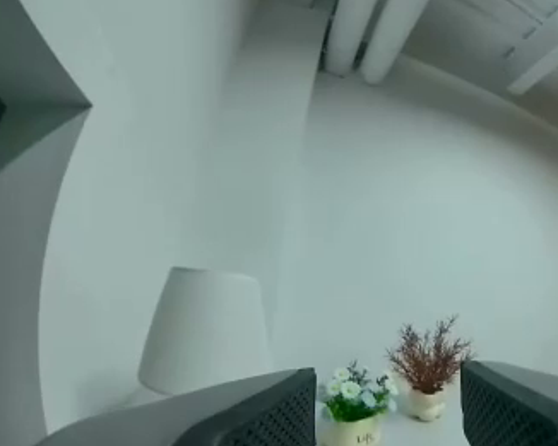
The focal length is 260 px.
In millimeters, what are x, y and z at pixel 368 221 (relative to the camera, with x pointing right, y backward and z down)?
(438, -1233, -10)

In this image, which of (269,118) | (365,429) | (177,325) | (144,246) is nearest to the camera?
(177,325)

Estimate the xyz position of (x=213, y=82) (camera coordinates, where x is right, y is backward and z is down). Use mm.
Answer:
(-292, -1035, -555)

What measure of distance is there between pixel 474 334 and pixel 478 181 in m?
0.957

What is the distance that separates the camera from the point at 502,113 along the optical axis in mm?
1390

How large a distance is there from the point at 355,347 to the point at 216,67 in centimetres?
136.3

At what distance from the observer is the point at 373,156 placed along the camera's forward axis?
1.308m

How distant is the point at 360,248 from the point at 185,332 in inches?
39.64

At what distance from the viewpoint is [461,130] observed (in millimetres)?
1345

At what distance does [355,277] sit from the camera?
1.178m

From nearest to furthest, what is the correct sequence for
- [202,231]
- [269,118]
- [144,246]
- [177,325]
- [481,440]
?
[481,440], [177,325], [144,246], [202,231], [269,118]

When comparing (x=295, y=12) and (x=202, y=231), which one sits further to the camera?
(x=295, y=12)

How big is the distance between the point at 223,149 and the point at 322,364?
102.6cm

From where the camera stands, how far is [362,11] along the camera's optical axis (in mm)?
1010

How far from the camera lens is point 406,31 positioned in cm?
103.4

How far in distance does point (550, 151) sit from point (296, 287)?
2.319 meters

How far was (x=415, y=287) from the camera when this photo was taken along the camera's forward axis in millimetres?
1152

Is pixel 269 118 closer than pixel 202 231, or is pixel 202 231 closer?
pixel 202 231

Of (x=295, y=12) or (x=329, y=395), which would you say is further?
(x=295, y=12)

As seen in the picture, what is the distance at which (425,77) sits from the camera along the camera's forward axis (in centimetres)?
144.6

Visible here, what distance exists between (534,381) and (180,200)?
1.021 m

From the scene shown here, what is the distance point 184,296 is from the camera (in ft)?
1.182

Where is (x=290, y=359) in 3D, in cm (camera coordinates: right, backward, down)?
(1.9, -111.0, 61.2)
